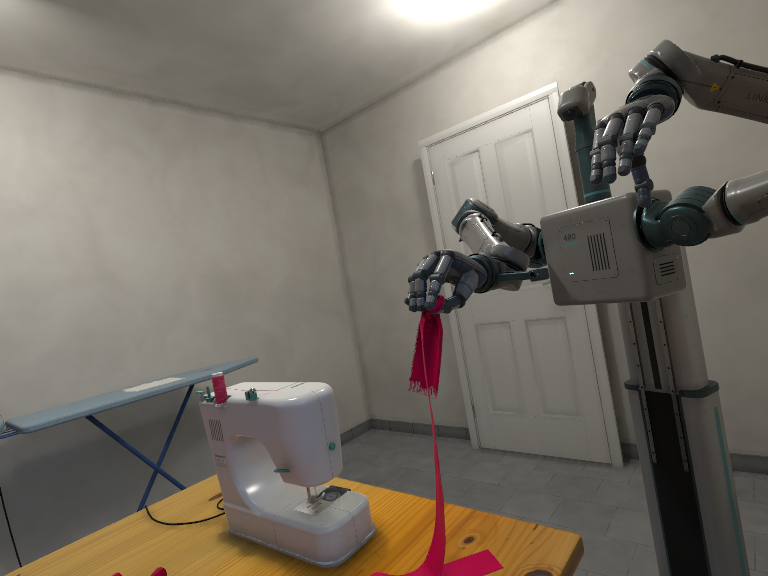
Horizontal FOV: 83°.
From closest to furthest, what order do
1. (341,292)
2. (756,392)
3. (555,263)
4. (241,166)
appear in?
(555,263) → (756,392) → (241,166) → (341,292)

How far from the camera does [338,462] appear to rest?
27.99 inches

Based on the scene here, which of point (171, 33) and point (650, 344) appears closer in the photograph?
point (650, 344)

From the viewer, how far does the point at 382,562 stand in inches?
25.25

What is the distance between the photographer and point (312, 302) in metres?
3.305

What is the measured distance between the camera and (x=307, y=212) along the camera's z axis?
3383mm

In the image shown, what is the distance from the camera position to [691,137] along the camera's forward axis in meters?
2.018

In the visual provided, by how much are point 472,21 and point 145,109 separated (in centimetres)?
194.3

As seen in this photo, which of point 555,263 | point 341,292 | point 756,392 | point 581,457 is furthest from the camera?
point 341,292

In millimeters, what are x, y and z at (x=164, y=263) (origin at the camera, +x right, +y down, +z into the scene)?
(-1278, -143, 2516)

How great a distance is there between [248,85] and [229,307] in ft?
4.515

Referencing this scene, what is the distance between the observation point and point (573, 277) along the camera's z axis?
42.67 inches

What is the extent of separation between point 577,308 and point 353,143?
205.9 centimetres

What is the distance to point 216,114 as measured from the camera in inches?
113.98

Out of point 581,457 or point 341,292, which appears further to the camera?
point 341,292

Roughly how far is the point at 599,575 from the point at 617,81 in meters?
2.207

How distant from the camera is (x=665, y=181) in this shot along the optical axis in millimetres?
2103

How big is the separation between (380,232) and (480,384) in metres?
1.335

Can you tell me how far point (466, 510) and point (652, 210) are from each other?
0.723 meters

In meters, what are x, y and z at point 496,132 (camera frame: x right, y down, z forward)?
(0.651, -0.900, 2.502)

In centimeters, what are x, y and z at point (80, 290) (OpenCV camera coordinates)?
(-153.7, 1.3, 218.9)

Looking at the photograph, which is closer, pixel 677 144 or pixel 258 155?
pixel 677 144

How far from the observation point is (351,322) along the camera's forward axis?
358.9 centimetres
